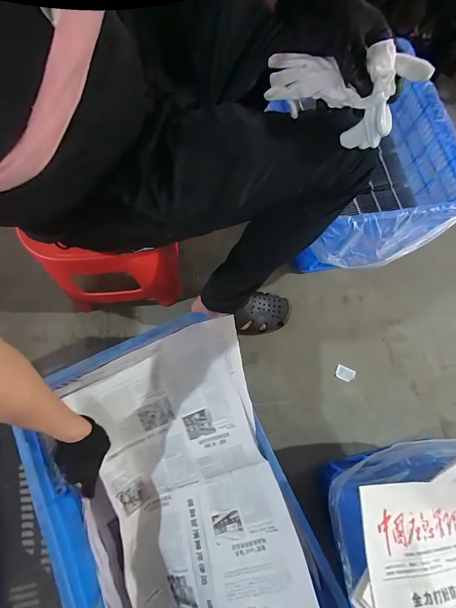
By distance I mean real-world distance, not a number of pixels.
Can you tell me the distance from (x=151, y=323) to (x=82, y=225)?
41.4cm

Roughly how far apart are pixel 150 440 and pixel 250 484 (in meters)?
0.233

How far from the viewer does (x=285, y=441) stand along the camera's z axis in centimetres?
67.0

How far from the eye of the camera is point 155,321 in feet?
2.597

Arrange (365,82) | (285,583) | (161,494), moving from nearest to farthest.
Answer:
(365,82)
(285,583)
(161,494)

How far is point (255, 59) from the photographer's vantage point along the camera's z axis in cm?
51.2

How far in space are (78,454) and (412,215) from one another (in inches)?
30.68

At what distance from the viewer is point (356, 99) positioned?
0.344 metres

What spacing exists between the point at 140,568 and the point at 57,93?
0.772m

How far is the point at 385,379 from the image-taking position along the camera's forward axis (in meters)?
0.762

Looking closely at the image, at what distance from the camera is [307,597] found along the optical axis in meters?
0.464

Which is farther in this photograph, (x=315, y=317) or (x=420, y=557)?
(x=315, y=317)

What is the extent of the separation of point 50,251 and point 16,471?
1.845 feet

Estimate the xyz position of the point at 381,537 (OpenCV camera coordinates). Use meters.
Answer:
(0.214, 0.326, 0.415)

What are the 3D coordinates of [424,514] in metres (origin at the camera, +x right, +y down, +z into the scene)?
(0.293, 0.314, 0.443)

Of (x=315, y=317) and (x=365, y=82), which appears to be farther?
(x=315, y=317)

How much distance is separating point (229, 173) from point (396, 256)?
0.408 meters

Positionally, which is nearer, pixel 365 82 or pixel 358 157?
pixel 365 82

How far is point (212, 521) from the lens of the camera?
1.869ft

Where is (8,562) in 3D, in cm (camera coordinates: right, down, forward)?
(-46.8, 54.9, 63.2)

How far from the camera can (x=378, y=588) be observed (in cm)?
39.2

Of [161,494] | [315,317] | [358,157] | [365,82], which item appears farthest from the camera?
[315,317]

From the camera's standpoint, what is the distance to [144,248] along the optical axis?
1.627ft
